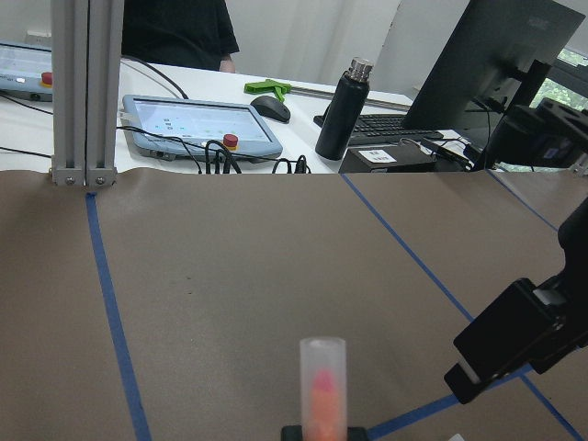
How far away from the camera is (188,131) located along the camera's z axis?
856 mm

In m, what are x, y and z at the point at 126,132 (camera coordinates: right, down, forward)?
(-0.329, -0.176, 0.836)

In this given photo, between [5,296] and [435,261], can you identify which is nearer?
[5,296]

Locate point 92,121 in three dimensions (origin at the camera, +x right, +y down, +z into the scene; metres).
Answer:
(-0.220, -0.110, 0.465)

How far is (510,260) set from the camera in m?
0.669

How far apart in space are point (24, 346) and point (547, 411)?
50.2cm

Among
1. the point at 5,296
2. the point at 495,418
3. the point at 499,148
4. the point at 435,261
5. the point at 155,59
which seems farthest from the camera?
the point at 155,59

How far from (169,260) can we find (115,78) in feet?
0.656

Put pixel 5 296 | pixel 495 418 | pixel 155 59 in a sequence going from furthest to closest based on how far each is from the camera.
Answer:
1. pixel 155 59
2. pixel 495 418
3. pixel 5 296

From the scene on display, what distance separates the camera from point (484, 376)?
0.845 ft

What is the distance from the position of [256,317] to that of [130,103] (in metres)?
0.639

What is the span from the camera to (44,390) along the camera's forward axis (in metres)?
0.316

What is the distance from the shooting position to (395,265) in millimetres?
572

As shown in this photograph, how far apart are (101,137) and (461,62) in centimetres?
71.3

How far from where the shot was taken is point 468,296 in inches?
22.18

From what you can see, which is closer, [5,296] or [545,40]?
[5,296]

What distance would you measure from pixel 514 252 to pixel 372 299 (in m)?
0.330

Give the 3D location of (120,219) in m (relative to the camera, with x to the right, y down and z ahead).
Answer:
(-0.197, -0.004, 0.486)

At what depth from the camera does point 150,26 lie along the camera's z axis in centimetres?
132.2

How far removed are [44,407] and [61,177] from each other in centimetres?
27.1

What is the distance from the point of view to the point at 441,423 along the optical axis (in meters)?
0.396

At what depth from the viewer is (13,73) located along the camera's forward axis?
2.722ft

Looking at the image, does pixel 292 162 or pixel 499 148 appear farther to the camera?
pixel 292 162
